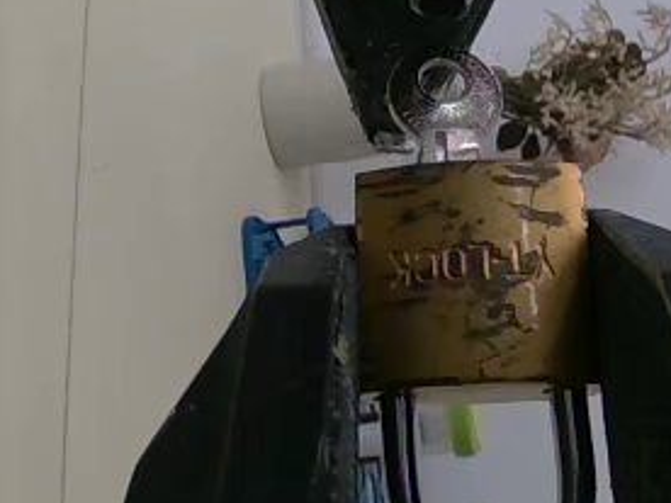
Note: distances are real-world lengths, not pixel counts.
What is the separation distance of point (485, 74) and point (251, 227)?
0.45 meters

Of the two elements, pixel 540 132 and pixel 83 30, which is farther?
pixel 540 132

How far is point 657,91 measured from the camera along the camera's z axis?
2.244 ft

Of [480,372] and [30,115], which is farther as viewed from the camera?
[30,115]

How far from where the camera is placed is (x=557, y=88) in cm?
66.3

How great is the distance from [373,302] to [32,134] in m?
0.26

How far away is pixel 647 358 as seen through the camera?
79 millimetres

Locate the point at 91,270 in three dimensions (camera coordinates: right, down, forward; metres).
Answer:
(-0.090, 0.007, 0.361)

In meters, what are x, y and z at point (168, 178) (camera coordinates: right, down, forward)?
(-0.077, -0.035, 0.447)

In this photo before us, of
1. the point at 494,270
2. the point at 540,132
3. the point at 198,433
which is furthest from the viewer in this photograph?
the point at 540,132

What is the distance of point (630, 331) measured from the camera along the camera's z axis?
84 millimetres

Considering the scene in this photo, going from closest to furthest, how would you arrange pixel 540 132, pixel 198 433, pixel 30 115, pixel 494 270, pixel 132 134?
pixel 198 433
pixel 494 270
pixel 30 115
pixel 132 134
pixel 540 132

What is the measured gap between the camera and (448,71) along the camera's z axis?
10.6 cm

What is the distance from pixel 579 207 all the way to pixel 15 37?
0.27m

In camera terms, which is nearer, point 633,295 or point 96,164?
point 633,295

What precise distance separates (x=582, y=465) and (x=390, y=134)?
0.04m

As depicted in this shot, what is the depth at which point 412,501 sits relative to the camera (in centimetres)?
10.4

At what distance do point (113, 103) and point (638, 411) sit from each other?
343mm

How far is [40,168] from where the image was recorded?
1.088 ft

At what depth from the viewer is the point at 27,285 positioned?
31.4 centimetres

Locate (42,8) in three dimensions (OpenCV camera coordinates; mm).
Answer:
(-106, -88, 344)

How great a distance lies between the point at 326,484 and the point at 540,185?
4.2 cm

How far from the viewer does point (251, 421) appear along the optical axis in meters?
0.07
